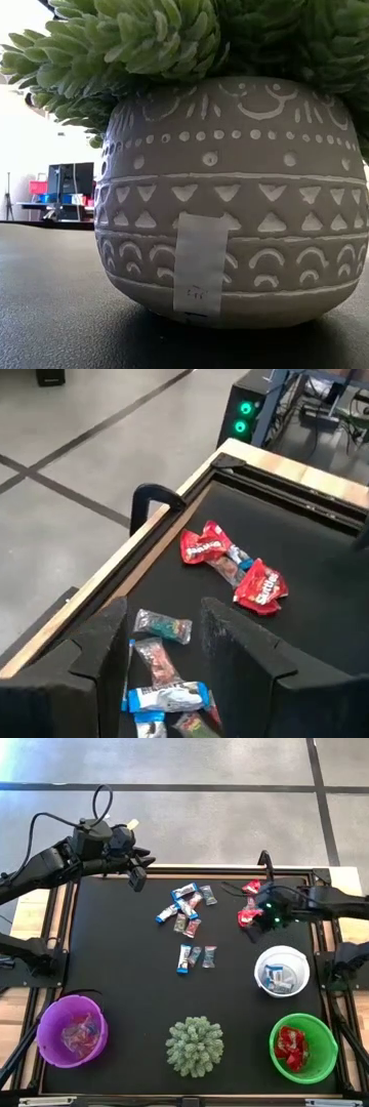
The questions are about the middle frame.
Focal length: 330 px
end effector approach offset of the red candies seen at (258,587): 34.9 centimeters.
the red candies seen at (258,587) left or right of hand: Right.
